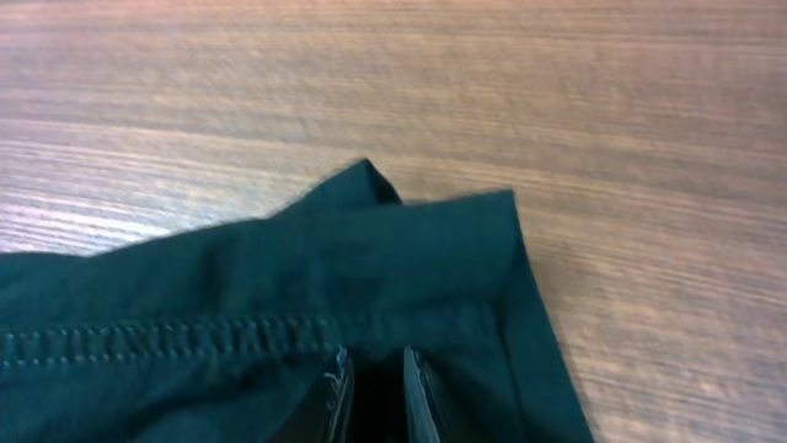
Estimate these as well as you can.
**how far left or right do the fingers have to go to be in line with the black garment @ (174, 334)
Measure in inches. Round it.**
Left: 3 in

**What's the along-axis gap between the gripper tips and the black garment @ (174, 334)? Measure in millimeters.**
Roughly 24 mm

